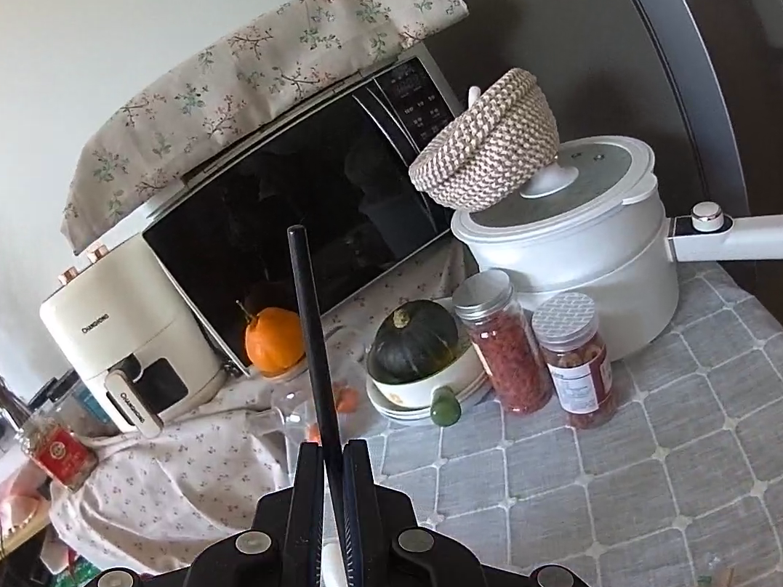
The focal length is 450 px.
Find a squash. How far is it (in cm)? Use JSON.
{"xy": [273, 342], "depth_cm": 50.2}
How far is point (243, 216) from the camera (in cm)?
54.9
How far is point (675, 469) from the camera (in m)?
0.28
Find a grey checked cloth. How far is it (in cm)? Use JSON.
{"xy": [632, 516], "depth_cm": 27.4}
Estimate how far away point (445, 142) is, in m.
0.38
